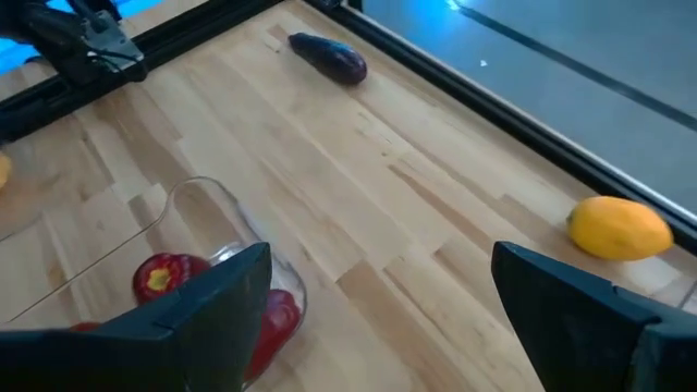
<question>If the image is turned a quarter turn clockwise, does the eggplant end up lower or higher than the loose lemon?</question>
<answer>higher</answer>
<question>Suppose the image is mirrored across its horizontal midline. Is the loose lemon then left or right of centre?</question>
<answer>right</answer>
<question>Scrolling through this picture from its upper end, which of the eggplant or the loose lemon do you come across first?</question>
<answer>the eggplant</answer>
